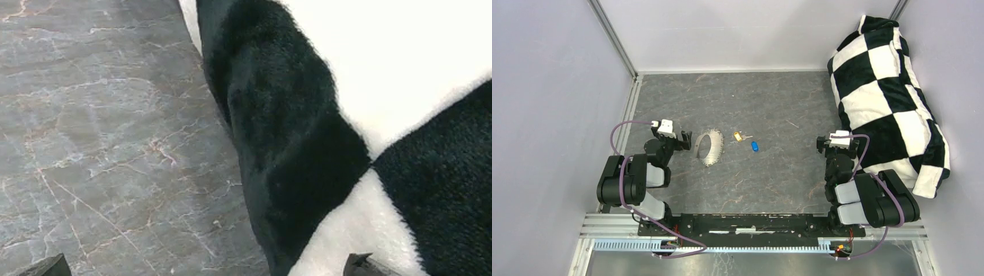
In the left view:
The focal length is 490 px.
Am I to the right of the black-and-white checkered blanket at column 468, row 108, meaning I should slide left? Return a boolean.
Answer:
False
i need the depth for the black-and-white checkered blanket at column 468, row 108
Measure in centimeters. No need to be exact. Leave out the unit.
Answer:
12
